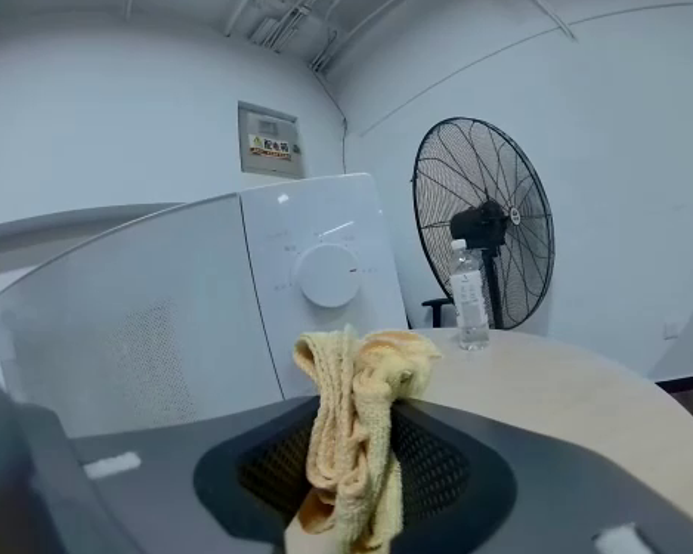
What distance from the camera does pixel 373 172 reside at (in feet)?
5.251

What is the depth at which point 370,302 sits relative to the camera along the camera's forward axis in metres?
0.144

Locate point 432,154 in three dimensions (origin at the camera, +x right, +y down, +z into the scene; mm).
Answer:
(315, -465, 750)

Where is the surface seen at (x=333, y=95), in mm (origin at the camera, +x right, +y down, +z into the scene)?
(-141, -1679, 1760)

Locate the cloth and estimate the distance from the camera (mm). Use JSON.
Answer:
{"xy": [356, 421], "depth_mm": 79}

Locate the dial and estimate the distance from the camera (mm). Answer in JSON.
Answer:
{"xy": [327, 277], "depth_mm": 129}

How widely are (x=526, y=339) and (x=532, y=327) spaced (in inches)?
34.94

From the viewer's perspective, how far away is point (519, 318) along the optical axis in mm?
697

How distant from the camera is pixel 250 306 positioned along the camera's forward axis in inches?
5.32

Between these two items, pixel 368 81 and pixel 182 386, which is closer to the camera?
pixel 182 386

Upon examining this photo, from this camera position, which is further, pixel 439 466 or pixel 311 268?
pixel 311 268

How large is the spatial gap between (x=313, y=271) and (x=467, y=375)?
0.313m

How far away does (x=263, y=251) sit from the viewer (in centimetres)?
13.9

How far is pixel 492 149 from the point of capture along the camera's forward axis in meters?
0.658

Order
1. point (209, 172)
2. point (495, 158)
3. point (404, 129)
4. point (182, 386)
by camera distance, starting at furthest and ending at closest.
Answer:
point (404, 129), point (209, 172), point (495, 158), point (182, 386)

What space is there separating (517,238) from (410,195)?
0.867 meters

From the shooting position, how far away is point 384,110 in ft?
4.780

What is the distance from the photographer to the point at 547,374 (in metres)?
0.224

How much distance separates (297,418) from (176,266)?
0.125 metres
